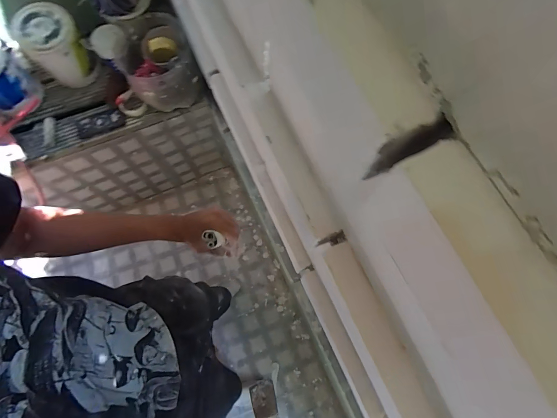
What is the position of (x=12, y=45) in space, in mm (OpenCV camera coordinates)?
(-909, -557, 1078)

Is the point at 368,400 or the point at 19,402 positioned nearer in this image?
the point at 19,402

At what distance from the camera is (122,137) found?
1.113 metres

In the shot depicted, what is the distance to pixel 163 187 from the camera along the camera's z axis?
153.0 cm

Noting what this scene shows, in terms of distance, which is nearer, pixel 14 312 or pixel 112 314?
pixel 14 312

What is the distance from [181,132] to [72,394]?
1104 mm

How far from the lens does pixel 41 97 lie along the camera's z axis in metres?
1.112

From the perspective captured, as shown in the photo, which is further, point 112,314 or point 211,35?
point 211,35

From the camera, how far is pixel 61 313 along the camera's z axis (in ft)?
0.983

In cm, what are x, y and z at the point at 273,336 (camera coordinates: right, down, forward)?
(-2.4, 60.3, 142.3)

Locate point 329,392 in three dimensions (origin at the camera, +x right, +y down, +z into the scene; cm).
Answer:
(22.8, 81.6, 132.0)

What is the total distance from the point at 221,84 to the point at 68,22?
531mm

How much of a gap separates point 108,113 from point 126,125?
0.075m

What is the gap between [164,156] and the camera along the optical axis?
1.331 metres

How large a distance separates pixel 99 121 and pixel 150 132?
168mm

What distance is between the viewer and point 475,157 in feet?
0.578

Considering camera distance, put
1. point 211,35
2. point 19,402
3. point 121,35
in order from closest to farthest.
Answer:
point 19,402 < point 211,35 < point 121,35

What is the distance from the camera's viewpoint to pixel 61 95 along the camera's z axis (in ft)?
3.729

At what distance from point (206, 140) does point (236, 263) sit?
1.980 feet

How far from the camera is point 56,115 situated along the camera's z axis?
109.5 centimetres

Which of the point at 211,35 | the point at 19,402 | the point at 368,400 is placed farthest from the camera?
the point at 211,35

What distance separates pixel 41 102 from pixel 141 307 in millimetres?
1022

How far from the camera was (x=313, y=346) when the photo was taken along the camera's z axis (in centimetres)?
140.4
